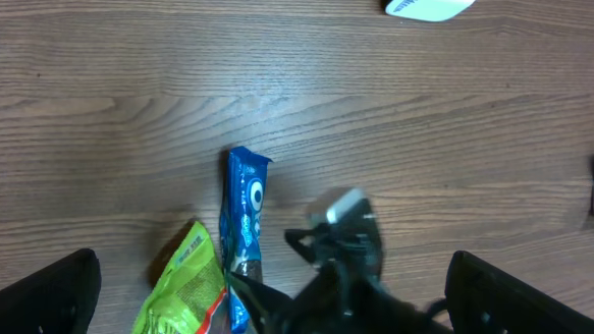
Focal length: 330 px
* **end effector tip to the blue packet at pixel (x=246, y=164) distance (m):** 0.236
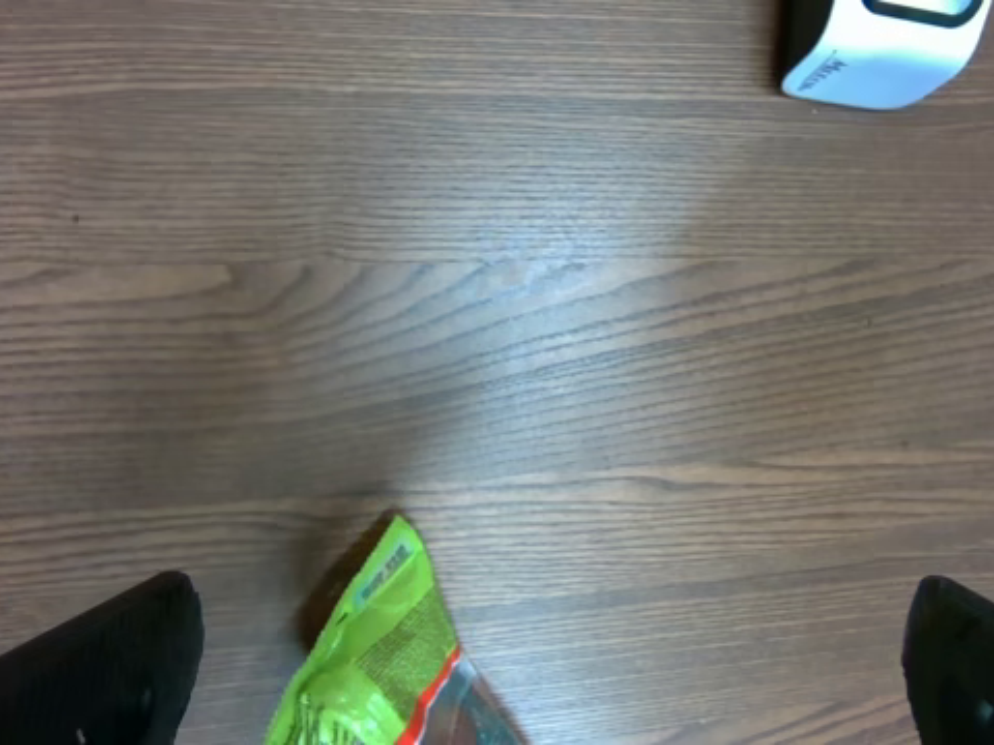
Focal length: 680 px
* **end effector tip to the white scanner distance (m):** 0.364
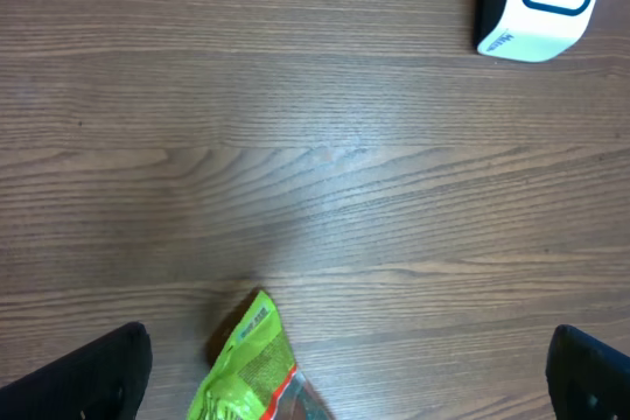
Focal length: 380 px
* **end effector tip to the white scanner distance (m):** 0.365
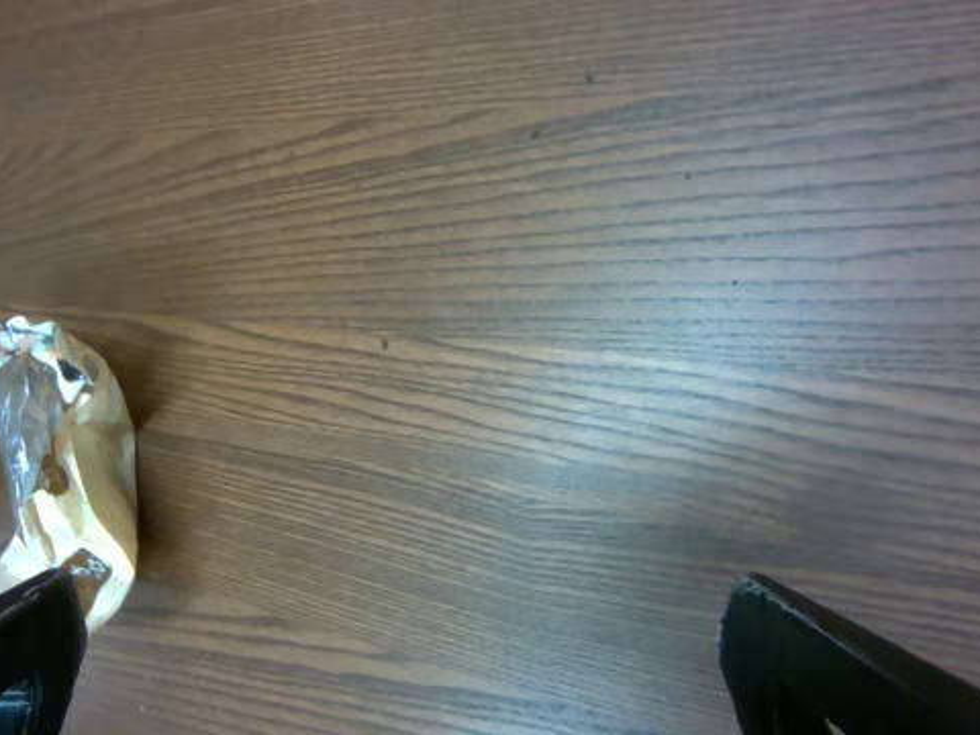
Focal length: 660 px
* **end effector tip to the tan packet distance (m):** 0.331
